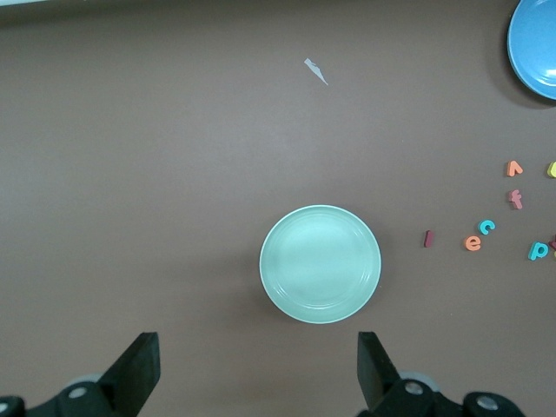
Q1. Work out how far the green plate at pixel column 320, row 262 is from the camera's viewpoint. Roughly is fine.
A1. roughly 0.57 metres

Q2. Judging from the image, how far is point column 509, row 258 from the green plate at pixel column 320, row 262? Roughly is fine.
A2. roughly 0.33 metres

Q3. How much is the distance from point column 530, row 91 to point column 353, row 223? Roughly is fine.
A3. roughly 0.36 metres

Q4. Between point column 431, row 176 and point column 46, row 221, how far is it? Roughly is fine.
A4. roughly 0.66 metres

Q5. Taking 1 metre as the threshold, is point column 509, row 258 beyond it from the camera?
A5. nope

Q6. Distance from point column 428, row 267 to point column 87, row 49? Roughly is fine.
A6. roughly 0.67 metres

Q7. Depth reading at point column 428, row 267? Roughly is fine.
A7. roughly 0.57 metres

